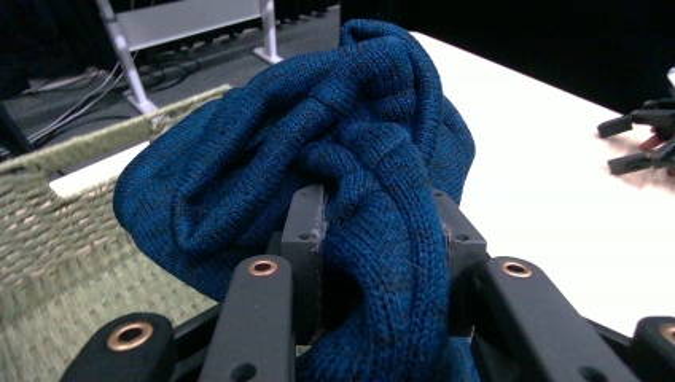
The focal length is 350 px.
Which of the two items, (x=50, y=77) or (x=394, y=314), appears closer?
(x=394, y=314)

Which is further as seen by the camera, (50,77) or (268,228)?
(50,77)

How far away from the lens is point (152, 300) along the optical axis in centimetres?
30.1

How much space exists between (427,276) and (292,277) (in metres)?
0.029

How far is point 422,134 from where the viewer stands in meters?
0.102

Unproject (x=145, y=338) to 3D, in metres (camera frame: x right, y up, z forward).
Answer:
(-0.031, -0.024, 0.056)

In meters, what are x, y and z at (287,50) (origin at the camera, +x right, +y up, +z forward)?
(-0.308, 0.863, 2.108)

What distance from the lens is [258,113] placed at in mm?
108

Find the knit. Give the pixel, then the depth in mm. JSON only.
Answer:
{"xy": [351, 159], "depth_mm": 93}

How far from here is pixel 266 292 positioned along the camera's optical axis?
0.064m

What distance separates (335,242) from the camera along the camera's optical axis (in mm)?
79

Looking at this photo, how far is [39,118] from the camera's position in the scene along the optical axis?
1.514 metres

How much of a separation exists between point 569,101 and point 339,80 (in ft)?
2.125

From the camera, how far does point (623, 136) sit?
0.530 metres

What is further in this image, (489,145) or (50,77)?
(50,77)

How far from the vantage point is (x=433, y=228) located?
0.256ft

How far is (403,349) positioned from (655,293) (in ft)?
1.371
